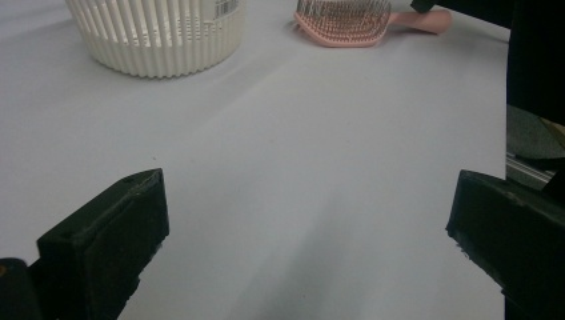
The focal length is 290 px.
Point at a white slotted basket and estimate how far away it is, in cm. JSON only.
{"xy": [153, 38], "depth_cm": 21.6}
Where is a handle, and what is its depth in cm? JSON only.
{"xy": [432, 23], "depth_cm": 38.1}
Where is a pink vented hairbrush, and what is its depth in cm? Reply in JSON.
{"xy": [344, 23], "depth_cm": 35.5}
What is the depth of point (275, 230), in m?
0.174
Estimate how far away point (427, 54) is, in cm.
36.0
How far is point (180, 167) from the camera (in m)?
0.193
